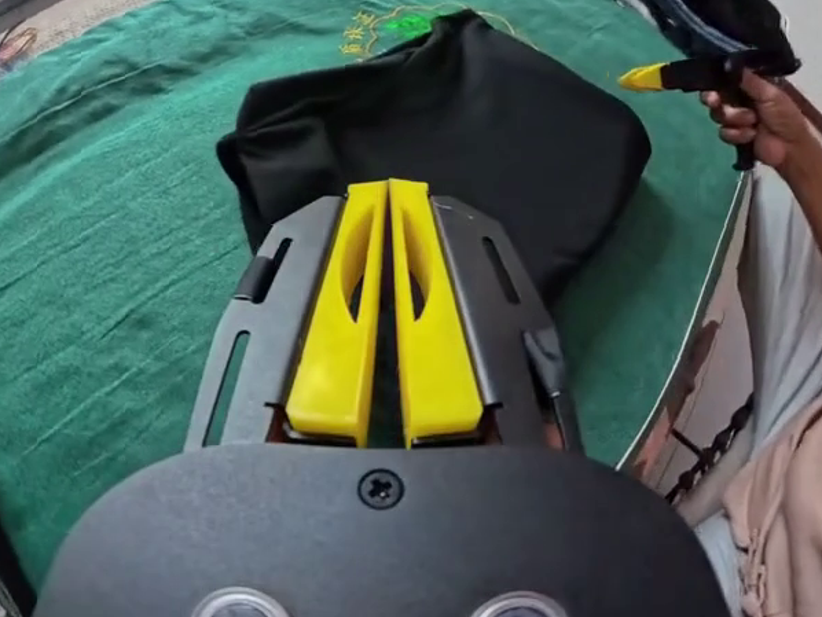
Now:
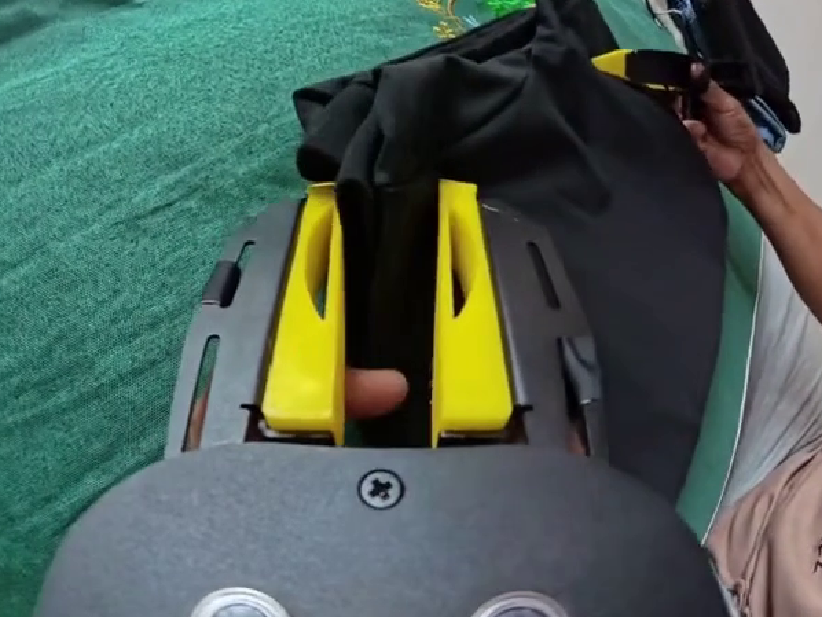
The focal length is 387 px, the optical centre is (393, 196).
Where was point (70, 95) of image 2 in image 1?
[136, 140]
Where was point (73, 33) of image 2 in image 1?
[136, 110]
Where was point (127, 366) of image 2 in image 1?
[157, 251]
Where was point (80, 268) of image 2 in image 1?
[140, 213]
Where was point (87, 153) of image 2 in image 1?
[146, 165]
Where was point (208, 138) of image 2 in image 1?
[204, 150]
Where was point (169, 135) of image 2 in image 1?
[185, 152]
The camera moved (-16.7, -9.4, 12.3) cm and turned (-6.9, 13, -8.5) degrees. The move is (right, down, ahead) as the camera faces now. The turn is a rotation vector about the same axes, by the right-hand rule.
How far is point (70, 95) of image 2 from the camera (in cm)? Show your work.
Same point in image 1: (136, 140)
Lens distortion: too large to triangulate
Estimated depth: about 16.9 cm
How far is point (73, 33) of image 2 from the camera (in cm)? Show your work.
Same point in image 1: (136, 110)
Lens distortion: too large to triangulate
Estimated depth: about 18.6 cm
